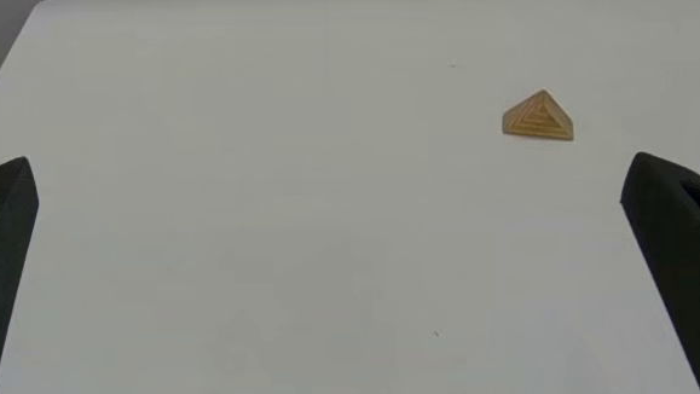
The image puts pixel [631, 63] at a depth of 63.7 cm.
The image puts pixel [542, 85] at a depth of 60.8 cm.
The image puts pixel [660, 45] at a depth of 66.2 cm.
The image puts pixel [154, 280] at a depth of 43.6 cm.
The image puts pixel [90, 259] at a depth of 44.6 cm.
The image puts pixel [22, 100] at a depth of 57.2 cm.
